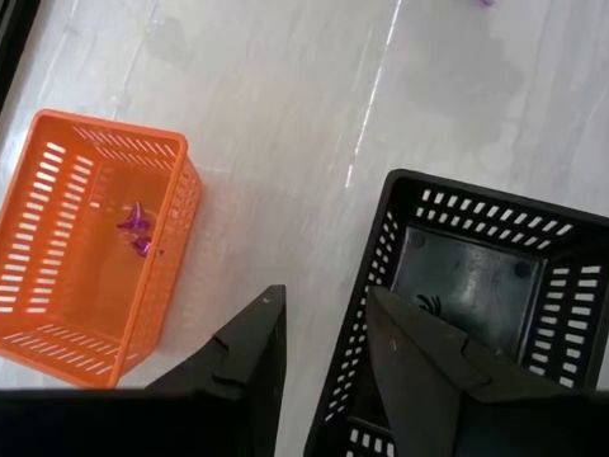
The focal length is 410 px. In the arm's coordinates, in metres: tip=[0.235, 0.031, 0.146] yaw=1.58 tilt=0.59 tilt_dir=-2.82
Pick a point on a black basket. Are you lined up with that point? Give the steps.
Black basket: pixel (499, 259)
Spot straight below the gripper: (352, 312)
Offset right in the picture: about 0.084 m
Offset up in the picture: about 0.031 m
Picture right, in the arm's axes = (cos(yaw), sin(yaw)) = (cos(1.58), sin(1.58)) = (-0.009, 1.000)
Picture up, in the arm's axes = (-sin(yaw), cos(yaw)) = (-1.000, -0.009)
Move = offset right * picture right + offset up * picture up = 0.084 * (-0.009, 1.000) + 0.031 * (-1.000, -0.009) = (-0.032, 0.084) m
Goal = tip + move = (0.235, 0.031) + (-0.032, 0.084) = (0.203, 0.115) m
Length of the move = sqrt((-0.032)^2 + 0.084^2) = 0.090 m
Lined up (within 0.02 m)? 0.090 >= 0.02, so no
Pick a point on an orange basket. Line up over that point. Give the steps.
Orange basket: pixel (71, 298)
Spot straight below the gripper: (352, 312)
Offset right in the picture: about -0.207 m
Offset up in the picture: about 0.012 m
Picture right, in the arm's axes = (cos(yaw), sin(yaw)) = (cos(1.58), sin(1.58)) = (-0.009, 1.000)
Picture up, in the arm's axes = (-sin(yaw), cos(yaw)) = (-1.000, -0.009)
Move = offset right * picture right + offset up * picture up = -0.207 * (-0.009, 1.000) + 0.012 * (-1.000, -0.009) = (-0.010, -0.207) m
Goal = tip + move = (0.235, 0.031) + (-0.010, -0.207) = (0.225, -0.176) m
Length of the move = sqrt((-0.010)^2 + (-0.207)^2) = 0.207 m
Lined up before the move (within 0.02 m)? 0.207 >= 0.02, so no
